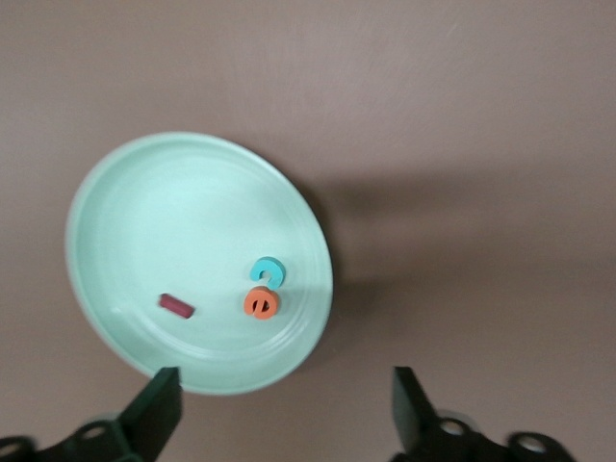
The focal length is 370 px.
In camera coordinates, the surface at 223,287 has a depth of 28.8 centimeters.
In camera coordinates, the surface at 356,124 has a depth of 24.8 centimeters.
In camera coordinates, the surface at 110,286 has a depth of 29.3 centimeters.
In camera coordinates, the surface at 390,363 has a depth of 29.3 centimeters.
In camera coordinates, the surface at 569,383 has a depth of 27.8 centimeters.
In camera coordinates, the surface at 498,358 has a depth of 28.0 centimeters.
